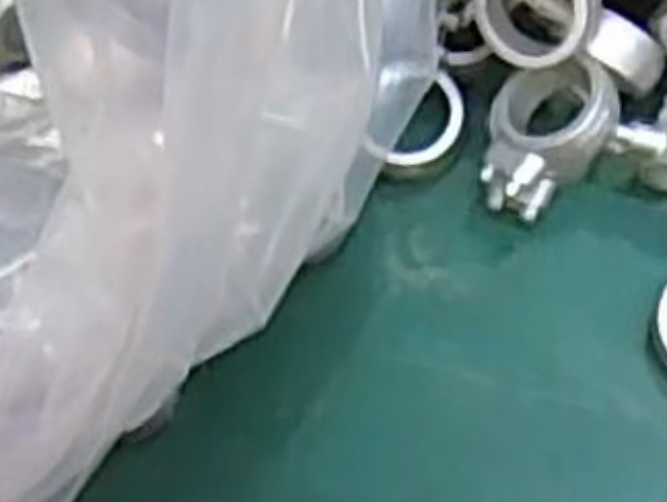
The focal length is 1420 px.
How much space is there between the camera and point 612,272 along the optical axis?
1.021ft

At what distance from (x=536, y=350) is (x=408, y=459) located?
0.037 m

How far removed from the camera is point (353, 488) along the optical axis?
0.305 meters

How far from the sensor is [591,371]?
30.5 cm

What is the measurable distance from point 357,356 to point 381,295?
15 mm

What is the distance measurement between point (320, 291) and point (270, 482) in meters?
0.044

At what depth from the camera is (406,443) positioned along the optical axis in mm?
306

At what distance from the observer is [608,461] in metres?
0.298

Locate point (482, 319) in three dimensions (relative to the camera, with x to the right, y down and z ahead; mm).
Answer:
(33, 15, 313)

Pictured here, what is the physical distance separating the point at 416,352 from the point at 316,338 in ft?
0.074

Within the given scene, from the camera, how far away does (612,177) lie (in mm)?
319

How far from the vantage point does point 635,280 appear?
0.310 metres

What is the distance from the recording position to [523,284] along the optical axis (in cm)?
31.4

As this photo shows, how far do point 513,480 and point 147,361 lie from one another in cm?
10.9

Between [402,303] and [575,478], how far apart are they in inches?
2.16

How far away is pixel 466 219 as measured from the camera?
32.0cm

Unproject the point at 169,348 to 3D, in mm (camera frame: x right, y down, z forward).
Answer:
(-25, 15, 221)

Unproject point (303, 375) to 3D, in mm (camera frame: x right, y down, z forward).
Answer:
(-6, 27, 314)
